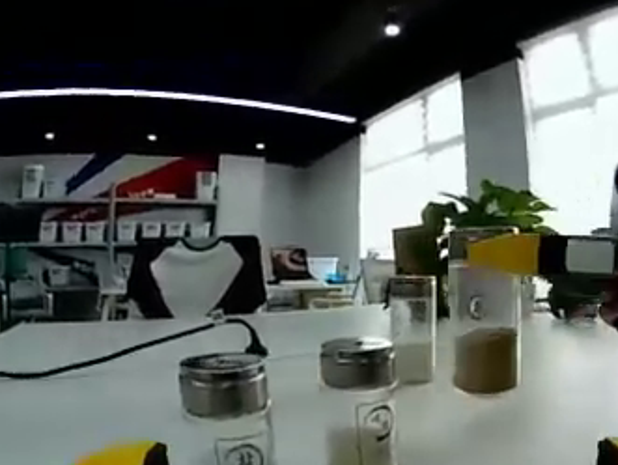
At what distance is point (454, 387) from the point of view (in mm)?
340

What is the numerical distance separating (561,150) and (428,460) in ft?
9.103

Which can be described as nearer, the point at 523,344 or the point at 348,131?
the point at 523,344

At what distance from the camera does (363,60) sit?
141.91 inches

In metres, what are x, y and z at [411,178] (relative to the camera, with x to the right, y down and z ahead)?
(1.016, -0.556, 3.835)

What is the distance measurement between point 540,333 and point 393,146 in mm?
3766

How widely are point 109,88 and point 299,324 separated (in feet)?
14.578

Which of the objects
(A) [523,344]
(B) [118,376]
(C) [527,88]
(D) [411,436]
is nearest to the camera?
(D) [411,436]

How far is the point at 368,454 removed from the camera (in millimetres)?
172

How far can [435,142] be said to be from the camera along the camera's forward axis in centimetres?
356.9

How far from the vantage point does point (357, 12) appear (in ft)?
9.800

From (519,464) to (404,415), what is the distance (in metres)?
0.107

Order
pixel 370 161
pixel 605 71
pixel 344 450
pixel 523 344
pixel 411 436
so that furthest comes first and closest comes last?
pixel 370 161, pixel 605 71, pixel 523 344, pixel 411 436, pixel 344 450

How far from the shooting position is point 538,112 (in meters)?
2.480

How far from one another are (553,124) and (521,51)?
76.1 cm

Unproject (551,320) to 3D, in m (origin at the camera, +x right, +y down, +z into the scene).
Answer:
(0.530, 0.187, 0.729)

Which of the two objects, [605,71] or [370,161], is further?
[370,161]

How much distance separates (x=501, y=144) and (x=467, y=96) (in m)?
0.649

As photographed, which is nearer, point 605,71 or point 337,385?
point 337,385

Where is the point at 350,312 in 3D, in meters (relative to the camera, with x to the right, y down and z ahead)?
(0.081, 0.161, 0.776)

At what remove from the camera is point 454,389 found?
335mm

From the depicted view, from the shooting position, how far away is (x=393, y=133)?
4185 millimetres

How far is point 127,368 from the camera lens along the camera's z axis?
1.166 feet
